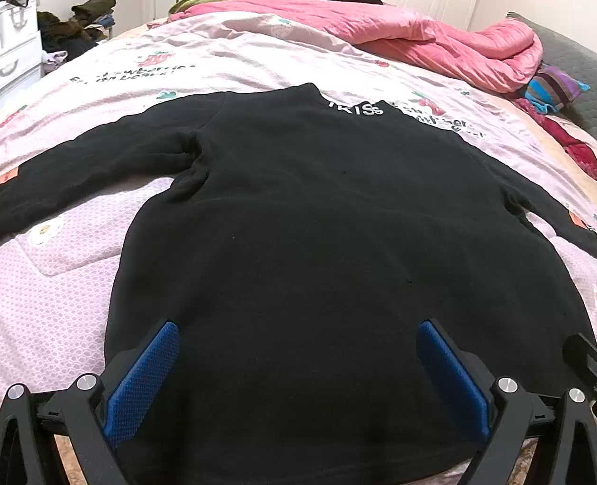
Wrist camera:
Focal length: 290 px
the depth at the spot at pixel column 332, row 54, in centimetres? 64.9cm
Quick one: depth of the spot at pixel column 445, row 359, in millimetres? 84mm
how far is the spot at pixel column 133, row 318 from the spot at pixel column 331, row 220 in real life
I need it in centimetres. 15.1cm
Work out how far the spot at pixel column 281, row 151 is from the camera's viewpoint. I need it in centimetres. 27.8cm
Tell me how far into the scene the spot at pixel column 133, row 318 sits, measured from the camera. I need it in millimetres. 137mm
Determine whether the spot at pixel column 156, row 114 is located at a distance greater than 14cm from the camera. yes
